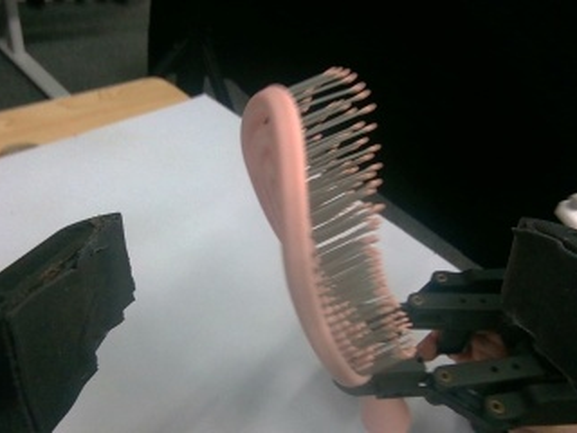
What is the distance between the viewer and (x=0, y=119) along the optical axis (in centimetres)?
42.7

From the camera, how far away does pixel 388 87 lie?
92.8cm

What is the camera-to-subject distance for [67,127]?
44.9 cm

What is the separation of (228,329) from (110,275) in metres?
0.245

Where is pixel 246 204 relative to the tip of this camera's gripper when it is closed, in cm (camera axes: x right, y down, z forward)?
(-5.4, -1.9, 31.0)

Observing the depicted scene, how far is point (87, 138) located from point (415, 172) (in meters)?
0.741

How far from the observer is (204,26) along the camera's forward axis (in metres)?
1.354

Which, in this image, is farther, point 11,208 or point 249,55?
point 249,55

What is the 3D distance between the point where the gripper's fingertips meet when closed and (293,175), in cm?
2.2

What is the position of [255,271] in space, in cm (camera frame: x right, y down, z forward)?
(-3.1, 5.1, 36.3)

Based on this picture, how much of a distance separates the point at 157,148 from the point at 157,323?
0.220m

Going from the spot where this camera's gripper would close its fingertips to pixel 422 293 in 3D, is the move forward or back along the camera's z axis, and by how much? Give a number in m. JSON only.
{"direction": "forward", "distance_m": 0.096}

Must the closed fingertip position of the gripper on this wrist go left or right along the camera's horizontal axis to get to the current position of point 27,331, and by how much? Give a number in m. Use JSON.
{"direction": "left", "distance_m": 0.047}

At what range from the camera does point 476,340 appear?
0.222 metres

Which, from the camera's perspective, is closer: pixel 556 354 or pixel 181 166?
pixel 556 354

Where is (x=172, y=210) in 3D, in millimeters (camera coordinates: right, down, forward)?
(-116, -6, 385)

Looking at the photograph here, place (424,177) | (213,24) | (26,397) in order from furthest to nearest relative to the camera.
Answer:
(213,24)
(424,177)
(26,397)

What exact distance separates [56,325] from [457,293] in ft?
0.647

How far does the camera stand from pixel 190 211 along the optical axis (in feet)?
1.278

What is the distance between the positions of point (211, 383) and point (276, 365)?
53mm

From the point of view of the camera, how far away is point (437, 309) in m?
0.201

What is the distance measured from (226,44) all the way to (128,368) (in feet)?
4.182

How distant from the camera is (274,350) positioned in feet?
1.030

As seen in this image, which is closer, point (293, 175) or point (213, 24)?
point (293, 175)

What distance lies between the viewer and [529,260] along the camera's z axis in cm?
8.5

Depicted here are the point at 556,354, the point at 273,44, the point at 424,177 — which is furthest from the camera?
the point at 273,44

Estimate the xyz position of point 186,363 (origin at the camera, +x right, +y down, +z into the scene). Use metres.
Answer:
(-0.075, 0.108, 0.284)
